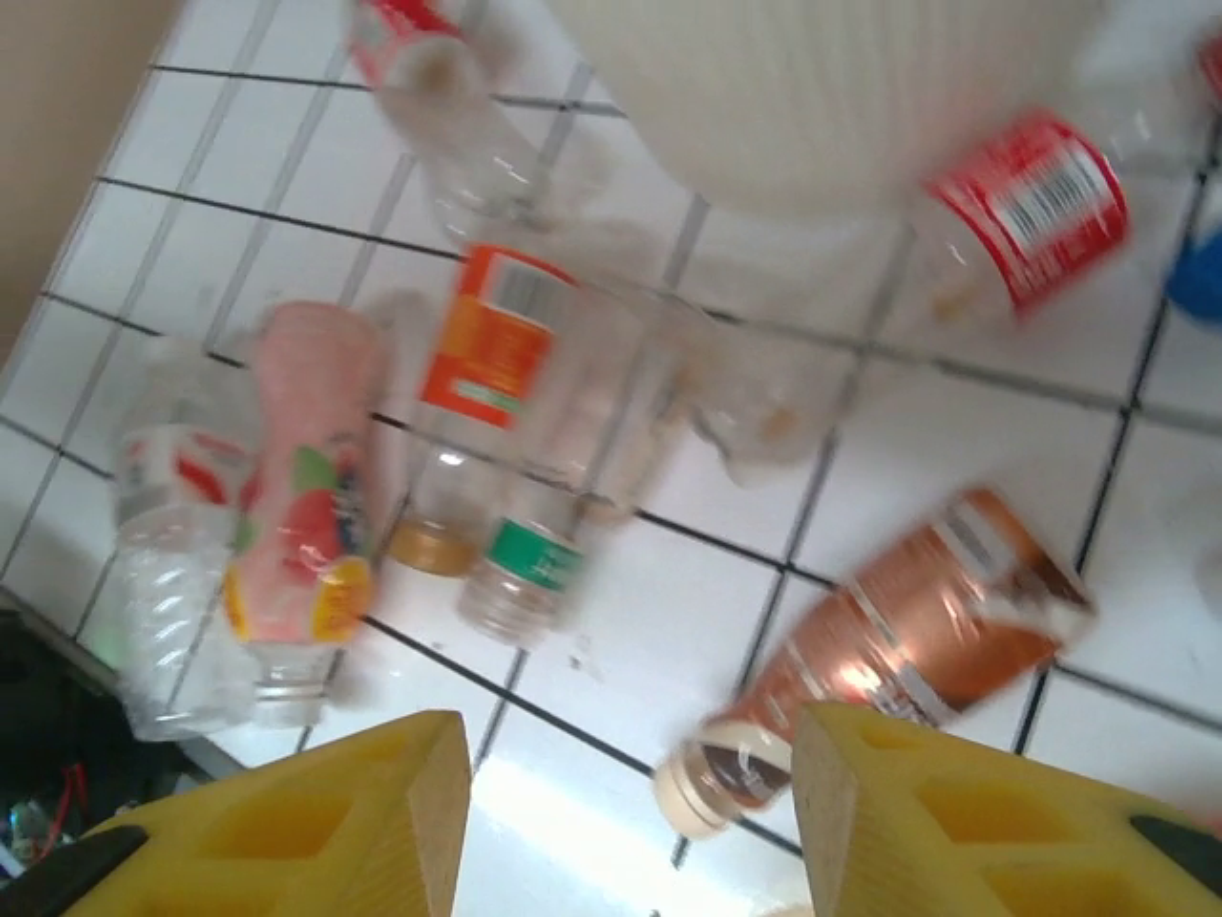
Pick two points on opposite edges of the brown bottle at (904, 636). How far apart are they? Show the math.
Physical size ≈ 16.3 cm
Edge pixels: (653, 783), (1051, 551)
Size in pixels = √((1051 - 653)² + (783 - 551)²) = 461 px
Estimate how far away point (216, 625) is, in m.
0.402
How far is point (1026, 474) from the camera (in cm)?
28.7
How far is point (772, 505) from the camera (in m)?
0.322
